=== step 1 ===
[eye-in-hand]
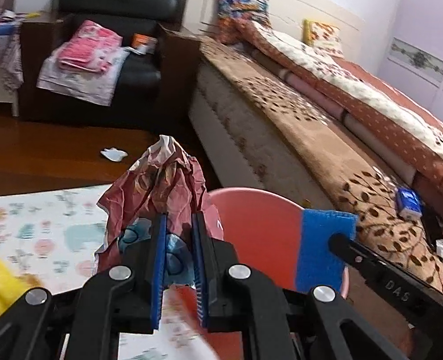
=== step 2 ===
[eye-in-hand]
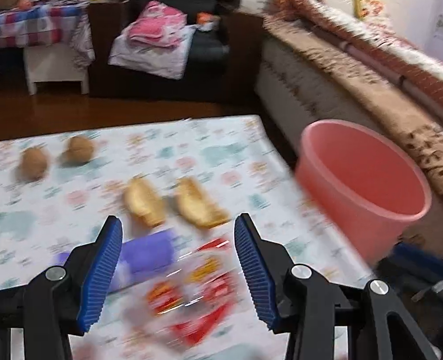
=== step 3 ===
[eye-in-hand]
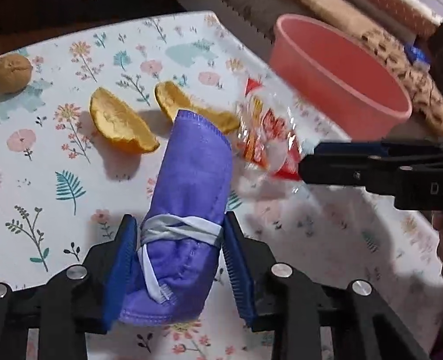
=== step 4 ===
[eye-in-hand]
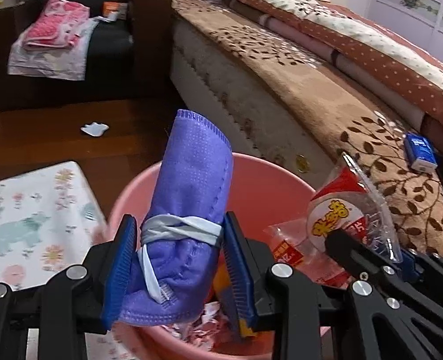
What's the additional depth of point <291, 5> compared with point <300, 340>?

769 mm

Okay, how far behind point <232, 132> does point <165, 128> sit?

352 mm

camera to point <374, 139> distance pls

458 mm

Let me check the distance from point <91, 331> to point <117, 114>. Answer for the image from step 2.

1273 mm

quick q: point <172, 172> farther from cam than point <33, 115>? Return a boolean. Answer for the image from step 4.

false

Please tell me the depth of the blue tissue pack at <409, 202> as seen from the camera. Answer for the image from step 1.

494 mm

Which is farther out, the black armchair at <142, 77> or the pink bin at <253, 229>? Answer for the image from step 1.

the black armchair

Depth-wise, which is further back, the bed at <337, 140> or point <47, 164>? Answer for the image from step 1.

point <47, 164>

